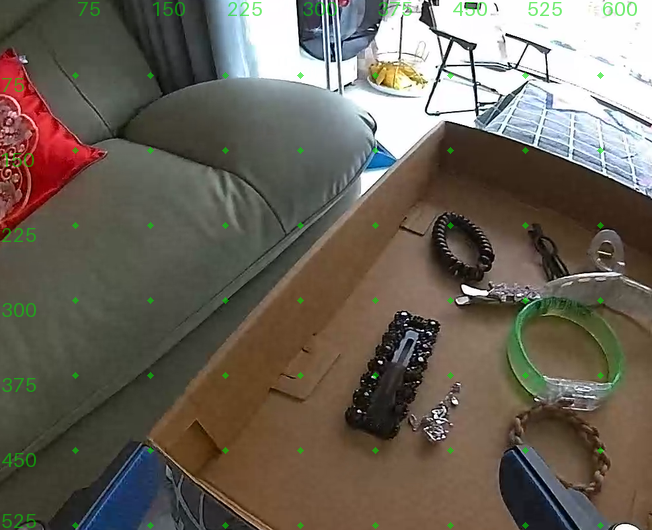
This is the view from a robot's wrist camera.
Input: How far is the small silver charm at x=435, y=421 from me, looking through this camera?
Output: About 18.5 cm.
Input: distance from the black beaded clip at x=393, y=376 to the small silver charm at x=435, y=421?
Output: About 3.2 cm.
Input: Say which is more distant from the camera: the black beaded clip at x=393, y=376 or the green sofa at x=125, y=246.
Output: The green sofa.
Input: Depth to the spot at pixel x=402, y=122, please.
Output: About 169.1 cm.
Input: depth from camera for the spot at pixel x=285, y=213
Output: About 51.3 cm.
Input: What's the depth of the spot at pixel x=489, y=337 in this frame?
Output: About 22.6 cm.
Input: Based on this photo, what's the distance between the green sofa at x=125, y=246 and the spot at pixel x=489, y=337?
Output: About 40.0 cm.
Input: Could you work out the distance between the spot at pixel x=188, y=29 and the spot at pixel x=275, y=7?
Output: About 26.9 cm.
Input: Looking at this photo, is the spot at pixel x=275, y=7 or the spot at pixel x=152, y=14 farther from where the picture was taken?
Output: The spot at pixel x=275, y=7.
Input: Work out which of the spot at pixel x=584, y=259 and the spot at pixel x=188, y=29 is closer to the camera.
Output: The spot at pixel x=584, y=259.
